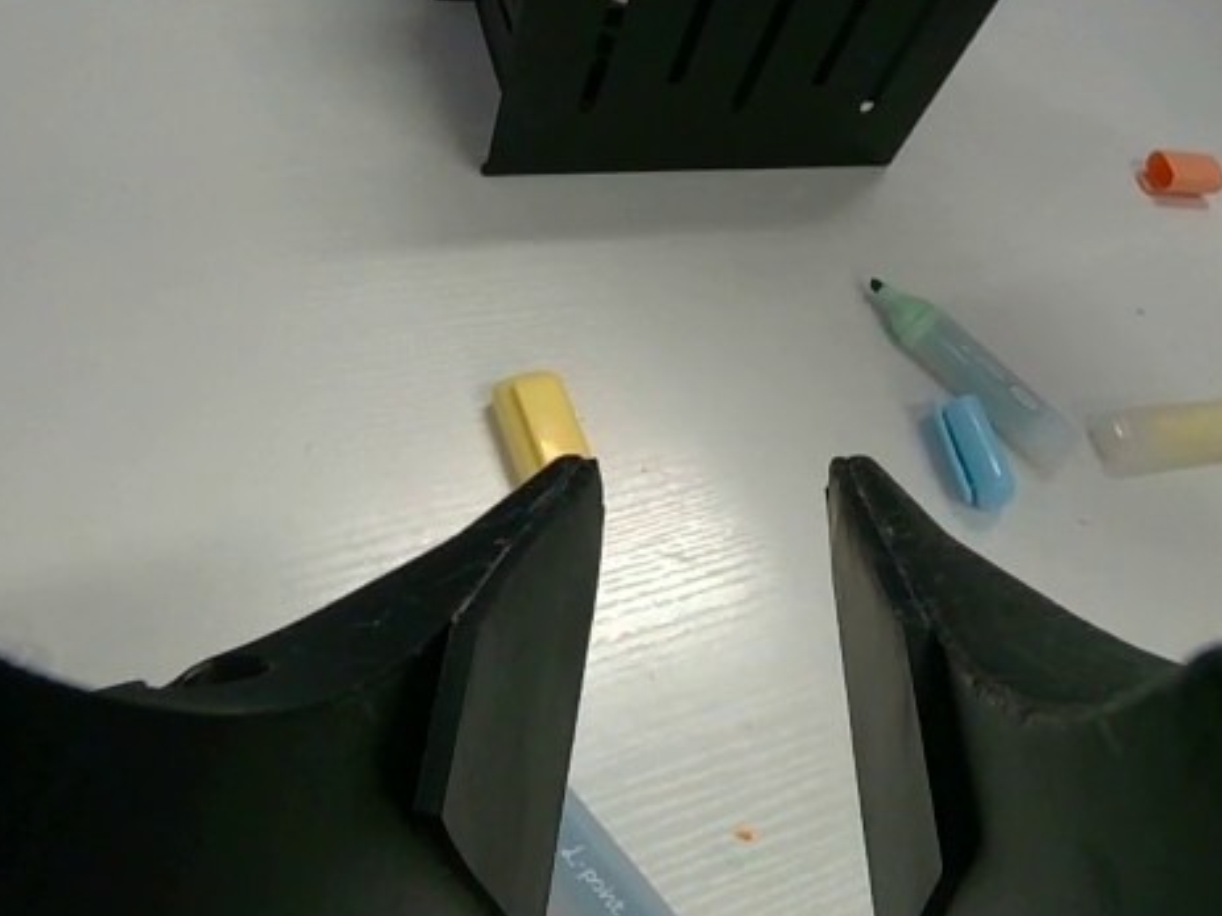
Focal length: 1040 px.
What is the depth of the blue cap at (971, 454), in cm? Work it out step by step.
Physical size ~ 4.2 cm
Opposite edges: (947, 405), (999, 509)
Size in pixels = sqrt((999 - 947)**2 + (509 - 405)**2) = 116 px
Distance = focal length * physical size / size in pixels = 1040 * 4.2 / 116 = 37.7 cm
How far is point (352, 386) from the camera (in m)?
0.321
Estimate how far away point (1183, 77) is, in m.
0.626
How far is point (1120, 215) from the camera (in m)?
0.521
